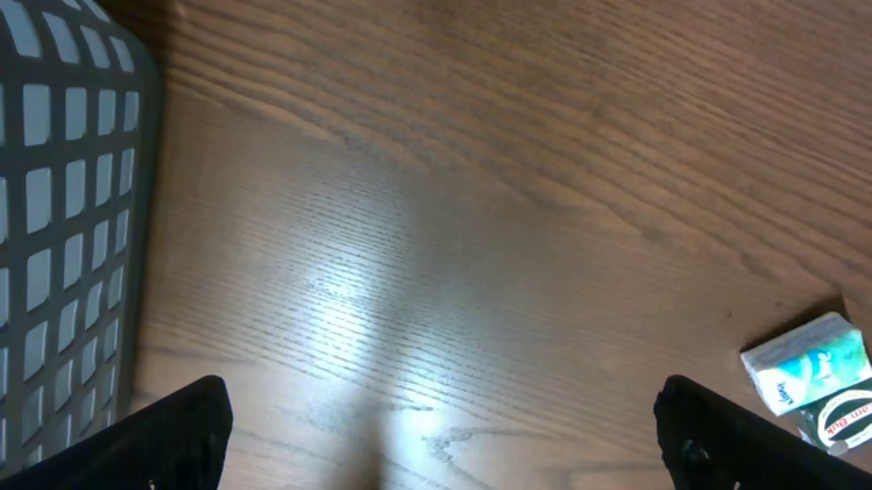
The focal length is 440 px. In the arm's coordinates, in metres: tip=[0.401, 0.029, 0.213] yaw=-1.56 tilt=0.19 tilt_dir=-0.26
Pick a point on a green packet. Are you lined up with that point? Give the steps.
Green packet: at (810, 362)
Where the gripper would land: (421, 210)
Error right in the picture ~ 0.288 m
Error up in the picture ~ -0.110 m
Picture right, in the arm's axes = (cos(yaw), sin(yaw)) = (cos(-1.56), sin(-1.56)) = (0.011, -1.000)
Picture up, in the arm's axes = (-sin(yaw), cos(yaw)) = (1.000, 0.011)
Move = error right * picture right + error up * picture up = 0.288 * (0.011, -1.000) + (-0.110) * (1.000, 0.011) = (-0.107, -0.289) m
New position = tip + move = (0.401, 0.029) + (-0.107, -0.289) = (0.294, -0.260) m
Distance to move = sqrt((-0.107)**2 + (-0.289)**2) = 0.308 m
Lined up (within 0.02 m)? 0.308 >= 0.02, so no
